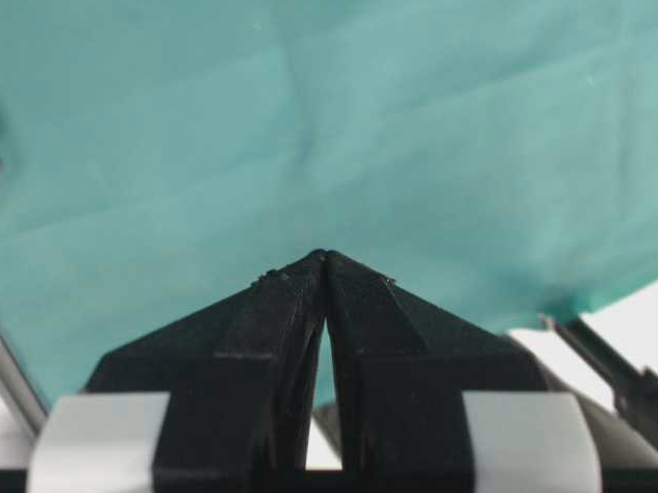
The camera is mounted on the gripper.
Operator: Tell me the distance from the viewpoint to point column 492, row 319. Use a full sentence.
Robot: The range from the camera to point column 492, row 319 is 0.585 metres.
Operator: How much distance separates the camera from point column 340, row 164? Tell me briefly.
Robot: Point column 340, row 164 is at a depth of 0.468 metres.
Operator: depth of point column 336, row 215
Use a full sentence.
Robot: The camera is separated from point column 336, row 215 by 0.487 metres.
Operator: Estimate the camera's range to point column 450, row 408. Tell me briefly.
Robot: Point column 450, row 408 sits 0.084 metres from the camera.
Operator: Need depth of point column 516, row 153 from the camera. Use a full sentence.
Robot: The estimated depth of point column 516, row 153 from the camera is 0.512 metres.
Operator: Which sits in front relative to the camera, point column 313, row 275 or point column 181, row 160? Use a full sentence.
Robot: Of the two, point column 313, row 275 and point column 181, row 160, the one nearest the camera is point column 313, row 275.
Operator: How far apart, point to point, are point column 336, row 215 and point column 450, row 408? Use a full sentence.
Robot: As the crow flies, point column 336, row 215 to point column 450, row 408 is 0.406 metres.
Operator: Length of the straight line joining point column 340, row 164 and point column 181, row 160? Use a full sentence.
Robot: The actual distance between point column 340, row 164 and point column 181, row 160 is close to 0.111 metres.
